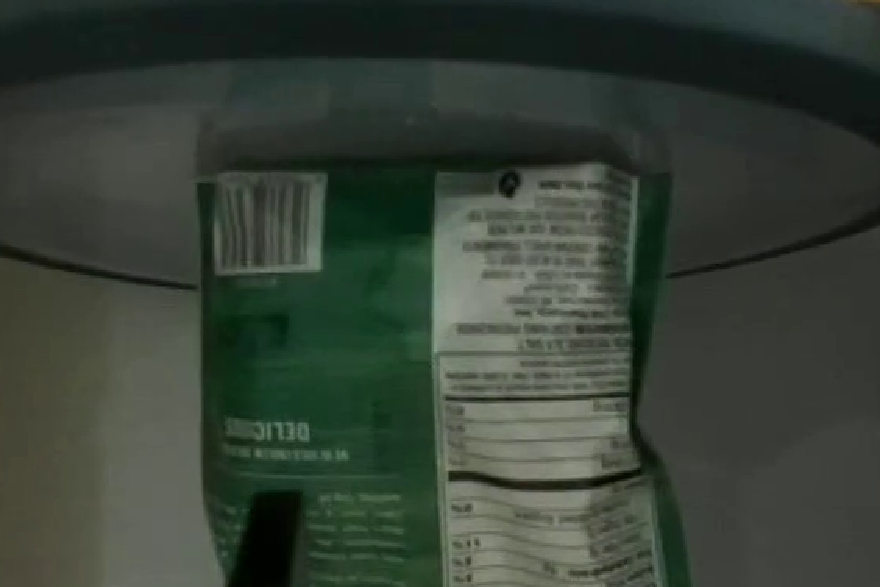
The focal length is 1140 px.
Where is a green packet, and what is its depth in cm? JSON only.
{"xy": [426, 297], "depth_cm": 23.9}
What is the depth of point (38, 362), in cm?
45.8
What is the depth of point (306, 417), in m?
0.245
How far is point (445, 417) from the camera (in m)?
0.240
